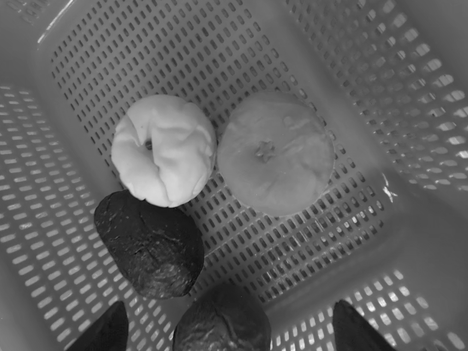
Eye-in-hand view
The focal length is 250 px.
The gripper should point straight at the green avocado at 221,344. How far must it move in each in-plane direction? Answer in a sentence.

In the plane normal to the approach direction, the tool must move to align with the green avocado at 221,344 by 4 mm to the left and 70 mm down.

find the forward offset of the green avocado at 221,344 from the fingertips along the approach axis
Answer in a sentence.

In the pointing direction, the distance still to close between the jaws and the green avocado at 221,344 is 30 mm.

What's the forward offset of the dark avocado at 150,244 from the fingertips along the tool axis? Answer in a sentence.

In the gripper's forward direction, the gap from the tips to the dark avocado at 150,244 measures 61 mm.

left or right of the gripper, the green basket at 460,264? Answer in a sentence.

Measured against the claw, the green basket at 460,264 lies right.

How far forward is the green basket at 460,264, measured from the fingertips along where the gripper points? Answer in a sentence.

Only counting the approach direction, the green basket at 460,264 is forward of the fingertip plane by 36 mm.

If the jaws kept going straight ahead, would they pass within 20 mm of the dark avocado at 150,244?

no

